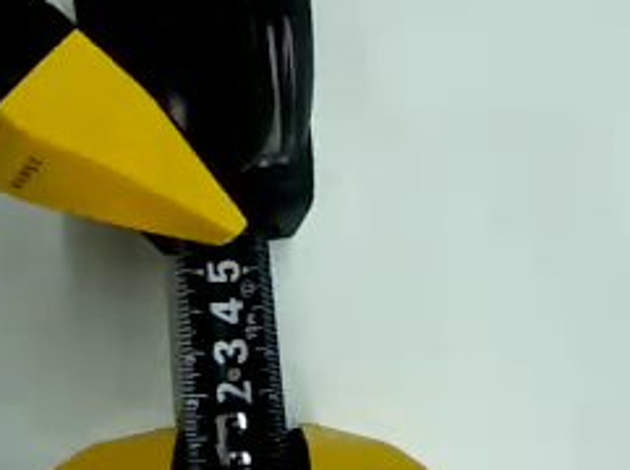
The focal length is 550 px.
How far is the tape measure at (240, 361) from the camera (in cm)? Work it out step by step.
True size ~ 2.3 cm
Edge pixels: (177, 364), (279, 360)
Apparent size = sqrt((279 - 177)**2 + (364 - 360)**2) = 102 px
Distance = focal length * true size / apparent size = 550 * 2.3 / 102 = 12.4 cm
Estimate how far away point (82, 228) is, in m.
0.150
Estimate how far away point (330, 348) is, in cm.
13.3
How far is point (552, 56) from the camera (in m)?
0.168
